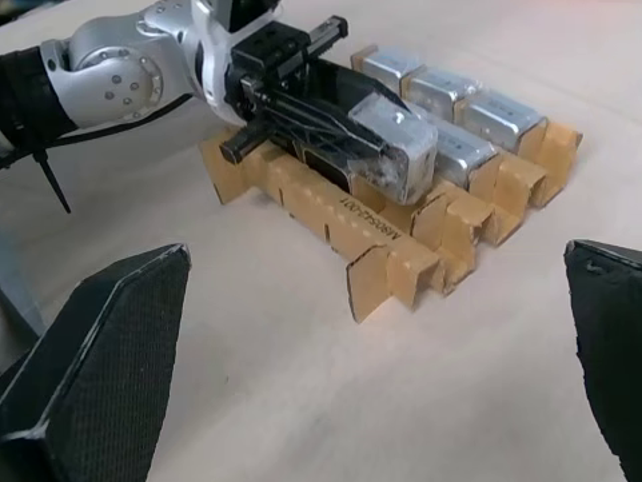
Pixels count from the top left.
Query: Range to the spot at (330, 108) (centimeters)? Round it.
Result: 27 centimeters
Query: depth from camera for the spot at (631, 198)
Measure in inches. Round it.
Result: 13 inches
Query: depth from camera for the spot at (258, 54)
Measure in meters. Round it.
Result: 0.28 meters
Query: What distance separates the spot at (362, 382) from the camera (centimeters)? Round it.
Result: 26 centimeters
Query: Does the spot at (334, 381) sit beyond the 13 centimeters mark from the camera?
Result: yes
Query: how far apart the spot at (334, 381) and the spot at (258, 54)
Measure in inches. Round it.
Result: 7 inches
